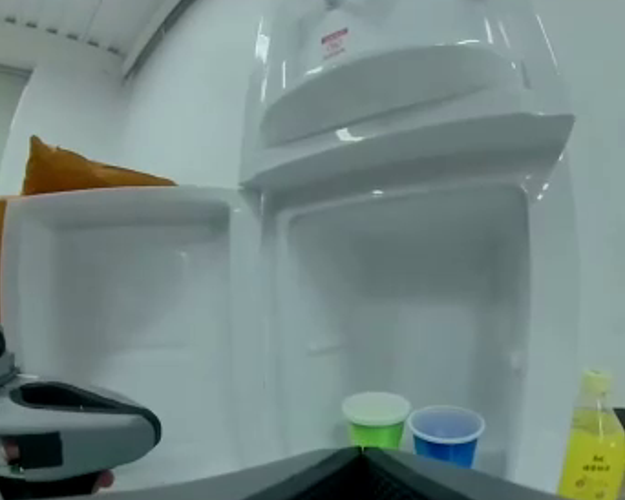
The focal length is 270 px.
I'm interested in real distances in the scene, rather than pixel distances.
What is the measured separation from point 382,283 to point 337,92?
271 mm

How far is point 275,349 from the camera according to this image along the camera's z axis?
282 mm

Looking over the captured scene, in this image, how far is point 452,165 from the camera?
21.8 centimetres

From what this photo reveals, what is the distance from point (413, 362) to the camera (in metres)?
0.348

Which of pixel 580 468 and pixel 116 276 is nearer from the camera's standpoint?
pixel 580 468

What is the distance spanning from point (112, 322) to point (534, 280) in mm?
416

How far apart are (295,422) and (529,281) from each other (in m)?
0.275

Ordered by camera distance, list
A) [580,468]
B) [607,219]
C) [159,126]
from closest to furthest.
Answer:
[580,468]
[607,219]
[159,126]

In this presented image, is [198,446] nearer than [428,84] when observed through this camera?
No

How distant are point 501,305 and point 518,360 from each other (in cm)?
13.2

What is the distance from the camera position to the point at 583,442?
5.22 inches

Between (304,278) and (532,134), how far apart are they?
0.263m

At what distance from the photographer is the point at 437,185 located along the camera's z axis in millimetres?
225

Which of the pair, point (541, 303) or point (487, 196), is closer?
point (541, 303)

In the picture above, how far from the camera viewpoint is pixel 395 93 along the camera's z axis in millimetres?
201

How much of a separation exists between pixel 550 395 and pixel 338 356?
263 millimetres

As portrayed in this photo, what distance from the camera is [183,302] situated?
30.8 centimetres

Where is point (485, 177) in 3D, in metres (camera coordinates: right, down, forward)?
(0.137, -0.065, 0.201)

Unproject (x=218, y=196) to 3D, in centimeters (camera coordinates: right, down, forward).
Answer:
(-10.1, -5.9, 30.3)

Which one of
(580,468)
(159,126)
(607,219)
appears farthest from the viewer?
(159,126)

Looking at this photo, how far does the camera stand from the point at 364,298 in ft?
1.361

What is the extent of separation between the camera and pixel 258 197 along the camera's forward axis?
31.0cm

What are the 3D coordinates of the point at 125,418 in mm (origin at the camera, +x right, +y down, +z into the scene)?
(-109, 86, 125)
